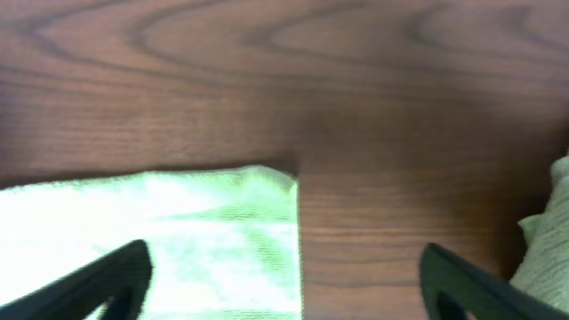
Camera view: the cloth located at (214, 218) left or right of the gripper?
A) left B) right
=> A
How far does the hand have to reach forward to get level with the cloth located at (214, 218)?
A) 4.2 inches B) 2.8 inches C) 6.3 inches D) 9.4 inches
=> A
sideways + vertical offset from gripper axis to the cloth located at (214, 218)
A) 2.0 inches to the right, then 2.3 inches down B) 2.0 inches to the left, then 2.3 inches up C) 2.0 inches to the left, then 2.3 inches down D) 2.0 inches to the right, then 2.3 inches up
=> C
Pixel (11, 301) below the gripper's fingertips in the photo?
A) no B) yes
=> B
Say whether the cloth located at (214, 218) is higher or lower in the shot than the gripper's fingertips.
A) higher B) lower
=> A
